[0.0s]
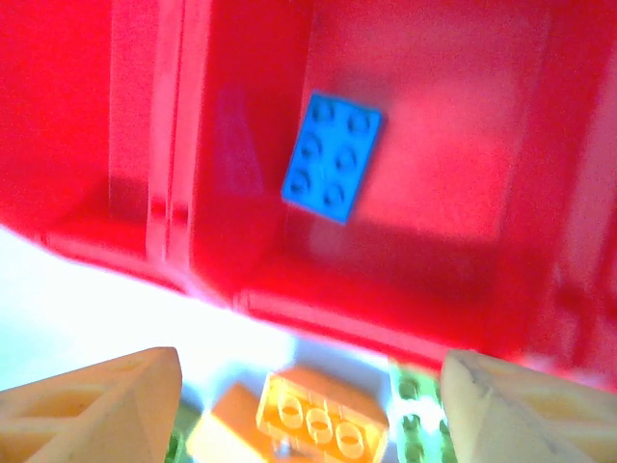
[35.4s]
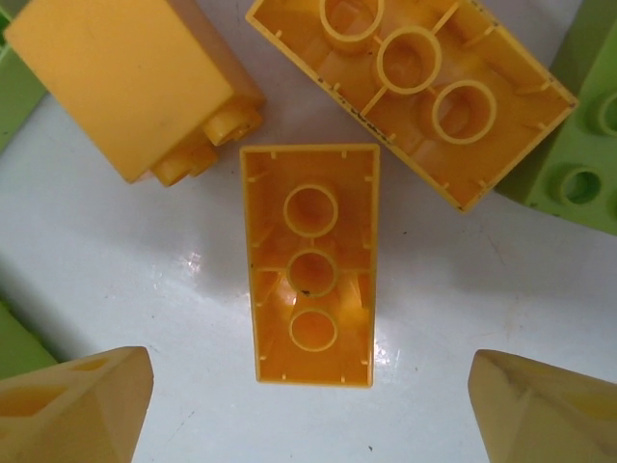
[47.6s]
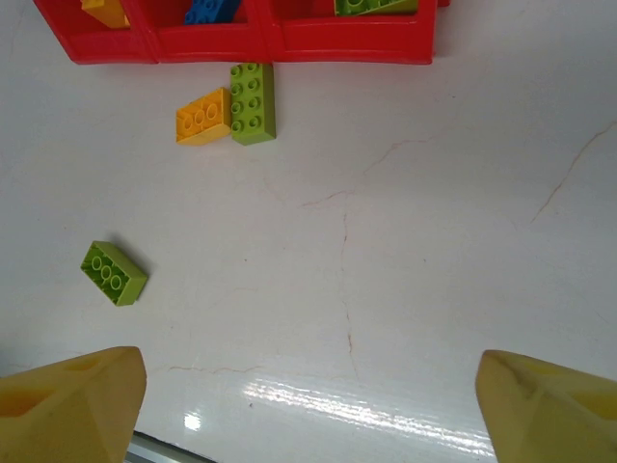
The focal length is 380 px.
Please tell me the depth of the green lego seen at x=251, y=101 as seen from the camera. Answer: 30.4 centimeters
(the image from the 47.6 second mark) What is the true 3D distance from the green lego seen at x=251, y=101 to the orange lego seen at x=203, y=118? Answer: 4.5 centimeters
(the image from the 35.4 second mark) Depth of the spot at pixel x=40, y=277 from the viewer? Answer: 12.8 centimeters
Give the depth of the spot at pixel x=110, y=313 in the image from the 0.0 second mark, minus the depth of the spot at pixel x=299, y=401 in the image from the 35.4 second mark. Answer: 12.3 centimeters
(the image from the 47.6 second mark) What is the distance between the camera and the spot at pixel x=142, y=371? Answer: 9.3 centimeters
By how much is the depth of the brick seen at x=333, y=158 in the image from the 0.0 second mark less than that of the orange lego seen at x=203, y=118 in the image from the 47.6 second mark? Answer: 15.4 centimeters
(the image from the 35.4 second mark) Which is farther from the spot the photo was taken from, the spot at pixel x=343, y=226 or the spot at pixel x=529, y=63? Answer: The spot at pixel x=343, y=226
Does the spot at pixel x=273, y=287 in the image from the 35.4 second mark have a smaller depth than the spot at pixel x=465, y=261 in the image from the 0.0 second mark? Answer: Yes
